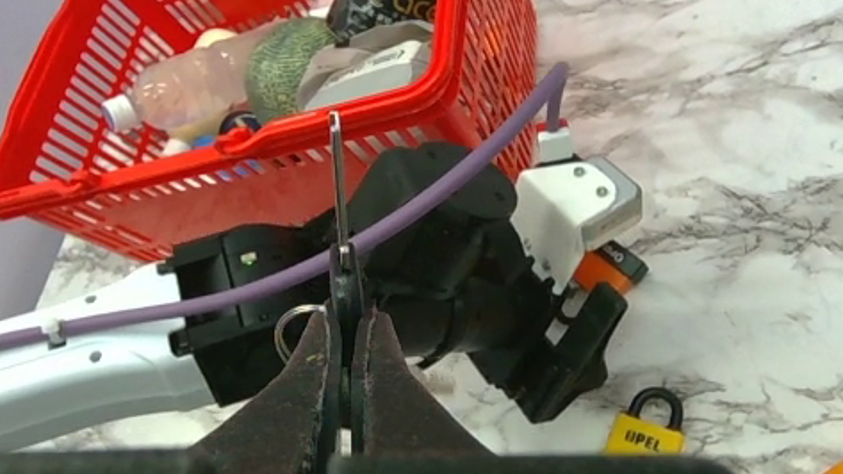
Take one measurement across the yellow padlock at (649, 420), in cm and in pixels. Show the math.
True size ≈ 4.2 cm
Endpoints: (615, 420), (681, 420)
Size in the image = 681 − 615 = 66 px
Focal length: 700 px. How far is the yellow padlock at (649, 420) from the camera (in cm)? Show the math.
Distance from the camera = focal length × true size / size in the image = 700 × 4.2 / 66 = 44.5 cm
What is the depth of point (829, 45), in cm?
53.5
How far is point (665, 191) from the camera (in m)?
0.55
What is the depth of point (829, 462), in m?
0.41
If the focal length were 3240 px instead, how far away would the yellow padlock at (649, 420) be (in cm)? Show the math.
Distance from the camera = focal length × true size / size in the image = 3240 × 4.2 / 66 = 206.2 cm
